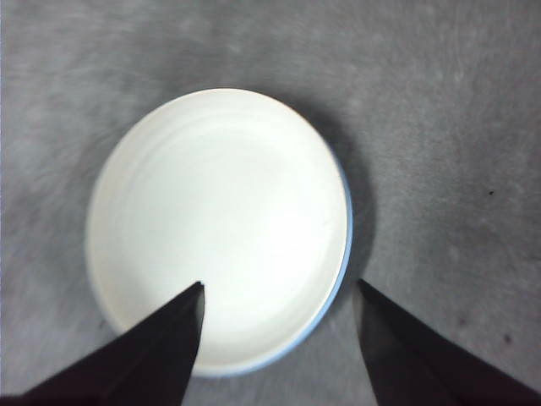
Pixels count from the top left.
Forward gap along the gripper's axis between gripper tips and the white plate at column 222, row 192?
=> The white plate at column 222, row 192 is 182 mm ahead.
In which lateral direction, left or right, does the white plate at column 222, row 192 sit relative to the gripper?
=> Left, judging by the image.
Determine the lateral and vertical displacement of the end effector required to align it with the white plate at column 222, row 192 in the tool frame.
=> Go 44 mm left and 31 mm down.
